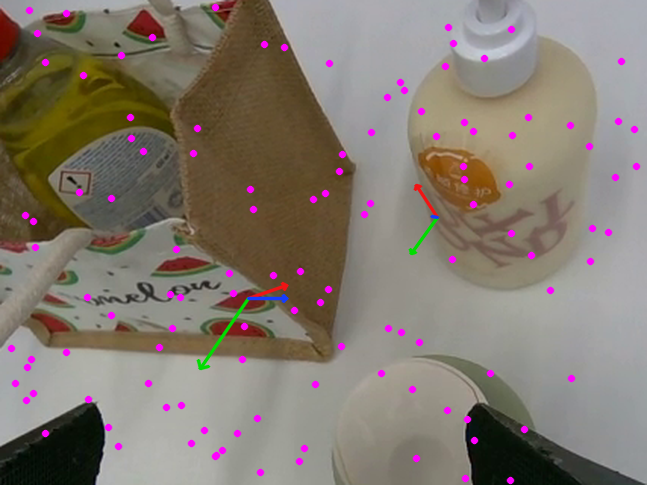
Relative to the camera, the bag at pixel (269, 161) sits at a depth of 31 cm.
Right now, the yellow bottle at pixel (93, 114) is 22 cm from the gripper tips.
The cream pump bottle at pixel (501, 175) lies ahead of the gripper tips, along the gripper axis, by 12 cm.
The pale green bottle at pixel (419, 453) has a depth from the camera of 17 cm.
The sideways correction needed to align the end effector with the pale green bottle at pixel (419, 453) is 4 cm to the right.
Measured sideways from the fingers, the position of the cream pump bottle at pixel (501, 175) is 9 cm to the right.
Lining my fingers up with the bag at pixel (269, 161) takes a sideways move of 1 cm to the left.
